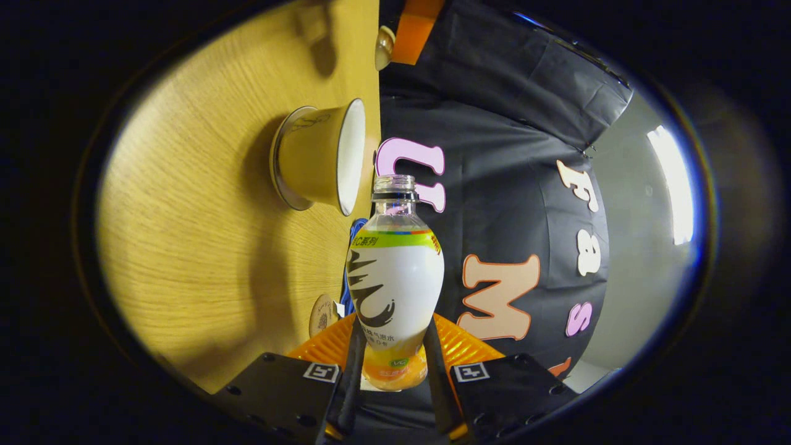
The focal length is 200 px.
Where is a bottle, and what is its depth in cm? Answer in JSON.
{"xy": [393, 258], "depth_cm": 9.4}
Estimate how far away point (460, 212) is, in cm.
54.6
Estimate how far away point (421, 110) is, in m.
0.667
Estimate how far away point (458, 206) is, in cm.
55.7
